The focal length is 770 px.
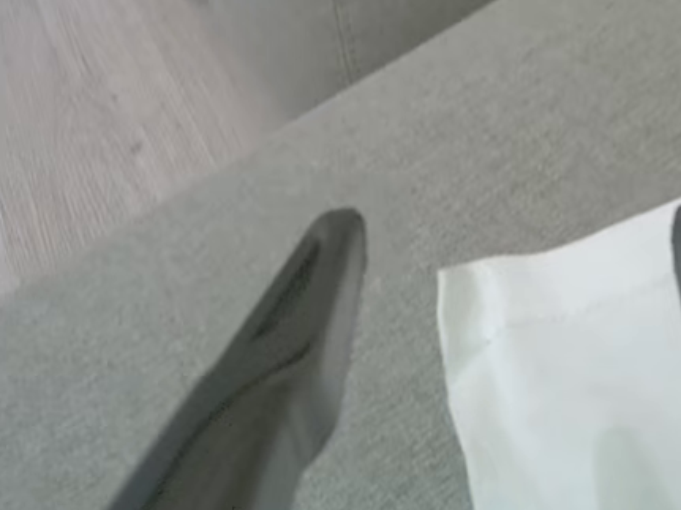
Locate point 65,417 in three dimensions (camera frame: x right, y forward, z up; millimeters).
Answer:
(-62, 200, -37)

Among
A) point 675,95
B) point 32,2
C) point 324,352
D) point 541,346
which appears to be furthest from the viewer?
point 32,2

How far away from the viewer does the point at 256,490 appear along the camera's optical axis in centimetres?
7.6

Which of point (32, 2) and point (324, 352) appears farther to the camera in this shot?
point (32, 2)

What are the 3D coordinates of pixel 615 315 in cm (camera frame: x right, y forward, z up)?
(5.6, 15.4, -1.3)

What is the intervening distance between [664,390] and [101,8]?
82.9 cm

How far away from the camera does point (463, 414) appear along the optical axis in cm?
15.9

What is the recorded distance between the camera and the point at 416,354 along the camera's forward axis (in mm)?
171

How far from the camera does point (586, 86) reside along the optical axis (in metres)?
0.197

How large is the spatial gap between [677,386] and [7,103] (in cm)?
80.8

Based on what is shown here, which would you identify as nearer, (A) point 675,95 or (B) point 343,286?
(B) point 343,286

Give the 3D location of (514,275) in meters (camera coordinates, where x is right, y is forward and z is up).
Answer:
(0.038, 0.169, -0.005)

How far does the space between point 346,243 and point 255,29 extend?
339mm

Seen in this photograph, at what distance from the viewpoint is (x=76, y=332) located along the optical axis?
0.218 m

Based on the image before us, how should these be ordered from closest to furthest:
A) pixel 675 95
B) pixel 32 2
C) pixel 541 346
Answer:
pixel 541 346, pixel 675 95, pixel 32 2

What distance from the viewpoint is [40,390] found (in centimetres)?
21.0

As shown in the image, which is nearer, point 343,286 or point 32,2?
point 343,286

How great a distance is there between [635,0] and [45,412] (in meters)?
0.190

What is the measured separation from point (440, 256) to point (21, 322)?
0.120m

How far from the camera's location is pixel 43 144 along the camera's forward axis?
78.8cm

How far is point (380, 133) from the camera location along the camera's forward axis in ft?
0.717

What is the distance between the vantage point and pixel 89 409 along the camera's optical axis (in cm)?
19.8

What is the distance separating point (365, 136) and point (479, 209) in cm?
4.9
